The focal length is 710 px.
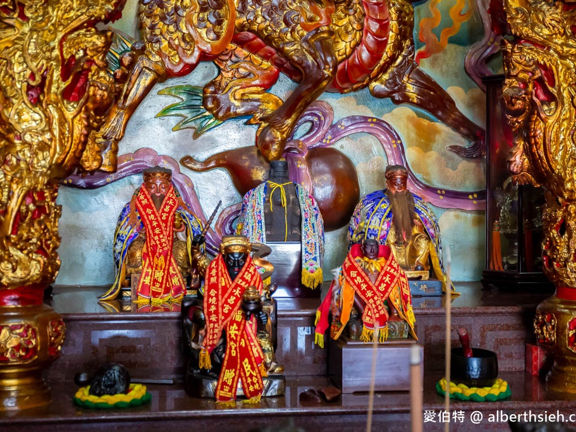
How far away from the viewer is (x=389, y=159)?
578cm

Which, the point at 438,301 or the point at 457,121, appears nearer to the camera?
the point at 438,301

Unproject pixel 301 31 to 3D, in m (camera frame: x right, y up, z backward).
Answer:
(0.11, 1.39, -5.39)

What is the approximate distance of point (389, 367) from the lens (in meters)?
3.58

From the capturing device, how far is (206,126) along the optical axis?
221 inches

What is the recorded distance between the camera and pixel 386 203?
194 inches

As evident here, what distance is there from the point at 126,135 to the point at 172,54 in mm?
722

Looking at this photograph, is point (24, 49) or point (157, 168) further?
point (157, 168)

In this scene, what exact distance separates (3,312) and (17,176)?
2.04ft

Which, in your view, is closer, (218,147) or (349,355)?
(349,355)

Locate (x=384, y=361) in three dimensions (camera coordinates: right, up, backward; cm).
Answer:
(49, -73, -358)

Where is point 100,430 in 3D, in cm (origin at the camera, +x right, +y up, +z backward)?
(-86, -99, -327)

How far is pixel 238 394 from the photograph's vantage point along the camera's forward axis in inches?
136

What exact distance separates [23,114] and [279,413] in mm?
1812

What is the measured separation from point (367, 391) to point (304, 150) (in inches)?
99.0

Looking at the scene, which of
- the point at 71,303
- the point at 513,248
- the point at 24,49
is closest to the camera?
the point at 24,49

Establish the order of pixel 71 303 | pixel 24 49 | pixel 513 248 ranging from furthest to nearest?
pixel 513 248 → pixel 71 303 → pixel 24 49

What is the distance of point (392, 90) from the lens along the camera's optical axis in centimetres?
576

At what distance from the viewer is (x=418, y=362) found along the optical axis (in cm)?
98

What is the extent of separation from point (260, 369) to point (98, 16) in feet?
6.06

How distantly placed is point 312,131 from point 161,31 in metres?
1.40

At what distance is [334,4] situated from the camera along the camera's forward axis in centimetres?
545

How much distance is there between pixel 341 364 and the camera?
3582 mm
